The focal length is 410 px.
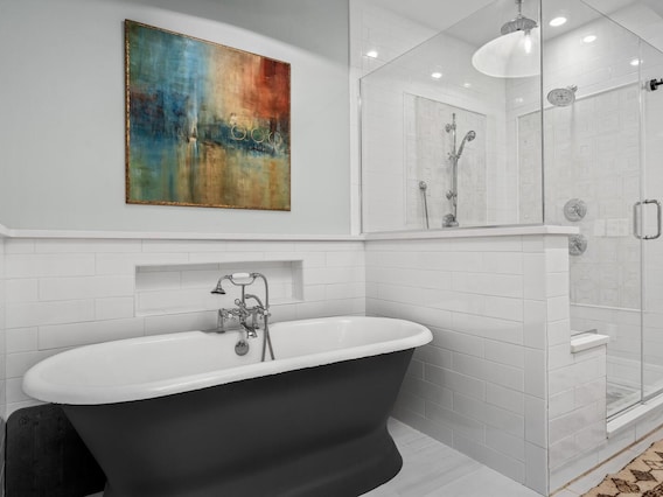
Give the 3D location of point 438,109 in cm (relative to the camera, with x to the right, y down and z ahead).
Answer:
(67, -88, 257)

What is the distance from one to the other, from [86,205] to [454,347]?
6.40 ft

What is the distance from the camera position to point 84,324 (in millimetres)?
1963

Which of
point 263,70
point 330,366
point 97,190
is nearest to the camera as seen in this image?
point 330,366

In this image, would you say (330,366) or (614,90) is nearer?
(330,366)

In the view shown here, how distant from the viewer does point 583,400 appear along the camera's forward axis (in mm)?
1841

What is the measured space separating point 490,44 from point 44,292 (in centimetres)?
251

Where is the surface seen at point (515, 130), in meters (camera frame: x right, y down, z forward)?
(0.97, -0.63, 2.15)

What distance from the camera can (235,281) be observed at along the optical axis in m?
2.10

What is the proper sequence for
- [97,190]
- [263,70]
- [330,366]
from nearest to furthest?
[330,366]
[97,190]
[263,70]

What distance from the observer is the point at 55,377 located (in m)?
1.53

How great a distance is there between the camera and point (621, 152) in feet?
8.36

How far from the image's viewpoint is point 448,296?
2183 millimetres

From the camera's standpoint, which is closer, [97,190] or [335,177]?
[97,190]

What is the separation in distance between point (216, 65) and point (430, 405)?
2.24 m

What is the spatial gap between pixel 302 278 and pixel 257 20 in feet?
5.17

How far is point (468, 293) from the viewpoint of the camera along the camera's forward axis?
207 cm

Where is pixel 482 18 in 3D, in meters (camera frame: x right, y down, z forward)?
(0.82, -1.24, 2.20)

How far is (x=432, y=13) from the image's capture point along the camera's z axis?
3039mm

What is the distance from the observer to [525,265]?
5.88 feet

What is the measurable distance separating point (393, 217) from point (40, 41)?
2029 mm

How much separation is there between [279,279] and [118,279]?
0.91 meters

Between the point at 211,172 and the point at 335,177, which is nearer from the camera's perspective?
the point at 211,172
